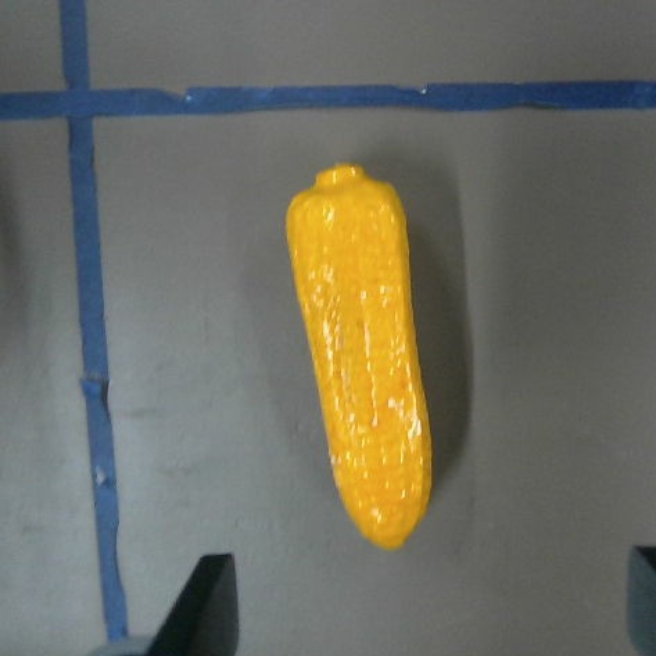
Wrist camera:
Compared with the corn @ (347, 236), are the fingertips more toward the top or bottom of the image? bottom
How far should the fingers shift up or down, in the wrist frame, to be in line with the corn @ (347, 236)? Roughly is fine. up by 85 mm
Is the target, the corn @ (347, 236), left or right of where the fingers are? left
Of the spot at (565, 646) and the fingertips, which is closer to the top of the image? the fingertips
